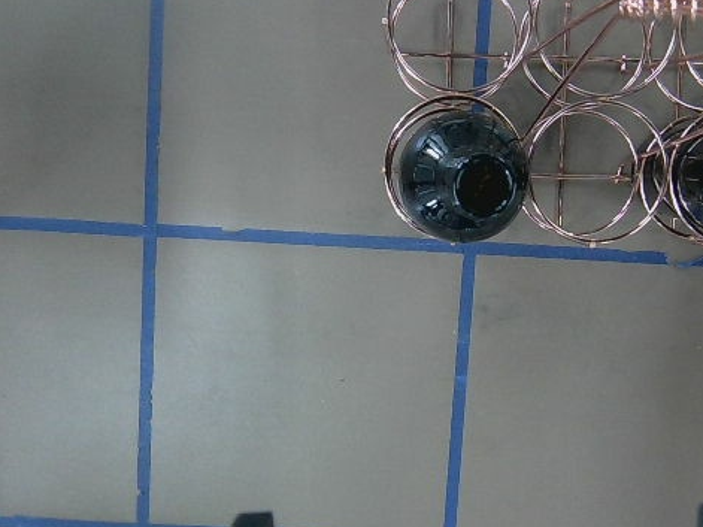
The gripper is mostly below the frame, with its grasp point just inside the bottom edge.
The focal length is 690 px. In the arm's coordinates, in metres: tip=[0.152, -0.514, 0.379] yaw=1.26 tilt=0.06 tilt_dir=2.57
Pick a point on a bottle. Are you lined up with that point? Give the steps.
Bottle: pixel (464, 175)
Where the gripper would land: (440, 325)
Error right in the image ≈ 0.004 m
Error up in the image ≈ 0.092 m
Image right, in the arm's axes = (cos(yaw), sin(yaw)) = (cos(1.26), sin(1.26)) = (0.306, 0.952)
Image up, in the arm's axes = (-sin(yaw), cos(yaw)) = (-0.952, 0.306)
Move = error right × image right + error up × image up = 0.004 × (0.306, 0.952) + 0.092 × (-0.952, 0.306) = (-0.086, 0.032) m
Goal = tip + move = (0.152, -0.514) + (-0.086, 0.032) = (0.066, -0.482) m
Distance to move = √((-0.086)² + 0.032²) = 0.092 m
Lined up (within 0.02 m)? 0.092 ≥ 0.02, so no
